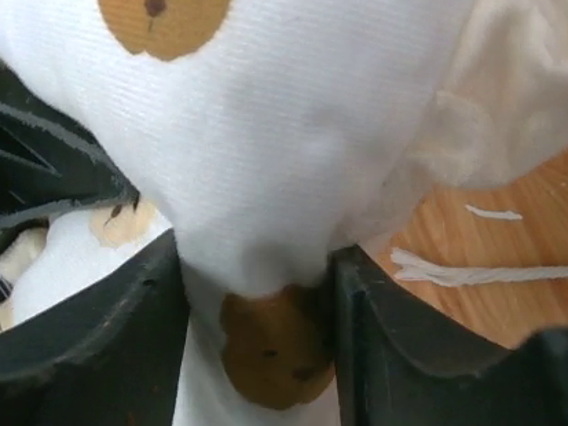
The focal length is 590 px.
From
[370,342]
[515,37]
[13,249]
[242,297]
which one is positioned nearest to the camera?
[370,342]

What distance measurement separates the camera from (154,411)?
10.7 centimetres

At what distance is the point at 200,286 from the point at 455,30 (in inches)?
2.84

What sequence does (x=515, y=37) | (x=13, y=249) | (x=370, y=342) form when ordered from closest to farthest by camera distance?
(x=370, y=342) → (x=515, y=37) → (x=13, y=249)

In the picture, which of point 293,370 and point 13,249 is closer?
point 293,370

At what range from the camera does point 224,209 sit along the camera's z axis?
0.11m

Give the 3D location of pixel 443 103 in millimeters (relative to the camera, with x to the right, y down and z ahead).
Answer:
(30, -21, 111)

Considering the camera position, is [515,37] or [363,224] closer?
[515,37]

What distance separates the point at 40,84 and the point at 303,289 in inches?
3.15

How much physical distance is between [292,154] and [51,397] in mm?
61

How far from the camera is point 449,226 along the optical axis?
374mm

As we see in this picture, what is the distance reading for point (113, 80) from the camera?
11.6 centimetres

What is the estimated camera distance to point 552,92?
0.10 metres

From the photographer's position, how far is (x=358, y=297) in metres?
0.10

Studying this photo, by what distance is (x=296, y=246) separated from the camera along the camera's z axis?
0.390 ft

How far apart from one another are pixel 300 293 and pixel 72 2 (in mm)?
77

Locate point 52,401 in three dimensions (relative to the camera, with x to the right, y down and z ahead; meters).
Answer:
(-0.024, 0.019, 0.062)

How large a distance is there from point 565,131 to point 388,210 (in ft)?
0.12

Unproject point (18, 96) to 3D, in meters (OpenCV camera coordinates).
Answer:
(-0.076, -0.033, 0.167)

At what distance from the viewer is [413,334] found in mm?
84

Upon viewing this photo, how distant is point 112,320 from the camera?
0.296 ft

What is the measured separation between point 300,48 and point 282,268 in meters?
0.04

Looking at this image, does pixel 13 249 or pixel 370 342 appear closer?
pixel 370 342
